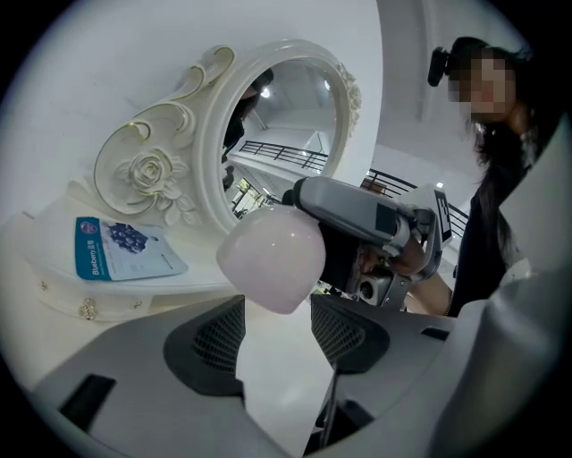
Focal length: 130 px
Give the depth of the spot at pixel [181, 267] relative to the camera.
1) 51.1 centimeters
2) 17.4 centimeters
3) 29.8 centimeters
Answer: 2) 17.4 centimeters
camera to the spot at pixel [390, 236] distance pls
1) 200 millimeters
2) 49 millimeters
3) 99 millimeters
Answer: 3) 99 millimeters
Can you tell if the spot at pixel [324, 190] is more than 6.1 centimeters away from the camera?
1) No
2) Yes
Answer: 2) Yes
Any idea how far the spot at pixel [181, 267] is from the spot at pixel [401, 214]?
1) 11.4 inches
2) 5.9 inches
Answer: 1) 11.4 inches
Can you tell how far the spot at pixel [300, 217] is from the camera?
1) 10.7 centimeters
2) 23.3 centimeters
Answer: 1) 10.7 centimeters
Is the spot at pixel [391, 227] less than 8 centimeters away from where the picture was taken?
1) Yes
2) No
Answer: 2) No
